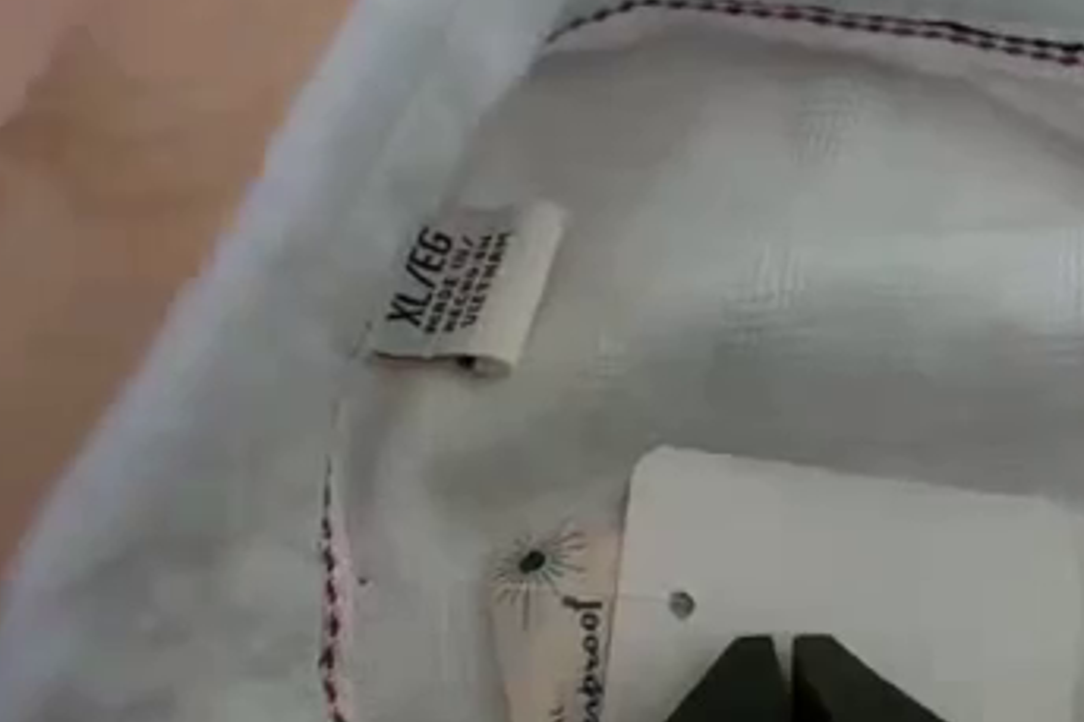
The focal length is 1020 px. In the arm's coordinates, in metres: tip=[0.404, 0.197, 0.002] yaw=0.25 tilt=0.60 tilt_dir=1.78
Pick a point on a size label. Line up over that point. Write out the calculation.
Size label: pixel (461, 282)
Going straight down, the gripper lands at: (783, 680)
Gap right in the image: about -0.035 m
Gap up in the image: about 0.042 m
Image right, in the arm's axes = (cos(yaw), sin(yaw)) = (cos(0.25), sin(0.25)) = (0.969, 0.247)
Image up, in the arm's axes = (-sin(yaw), cos(yaw)) = (-0.247, 0.969)
Move = gap right * image right + gap up * image up = -0.035 * (0.969, 0.247) + 0.042 * (-0.247, 0.969) = (-0.044, 0.032) m
Goal = tip + move = (0.404, 0.197) + (-0.044, 0.032) = (0.360, 0.229) m
Length of the move = sqrt((-0.044)^2 + 0.032^2) = 0.054 m
Already lined up (within 0.02 m)? 0.054 >= 0.02, so no
